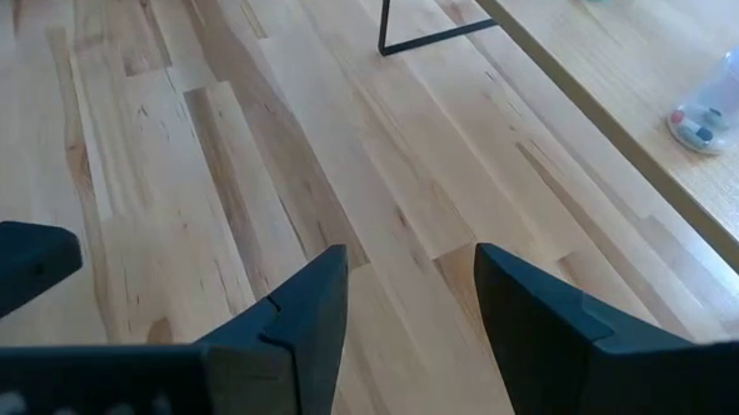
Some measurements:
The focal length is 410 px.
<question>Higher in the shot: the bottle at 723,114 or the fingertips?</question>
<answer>the bottle at 723,114</answer>
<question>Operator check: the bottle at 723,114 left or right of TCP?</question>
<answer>right</answer>
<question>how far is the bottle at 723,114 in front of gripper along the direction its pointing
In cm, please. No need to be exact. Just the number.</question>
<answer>9</answer>
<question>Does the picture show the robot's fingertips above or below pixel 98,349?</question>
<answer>above</answer>
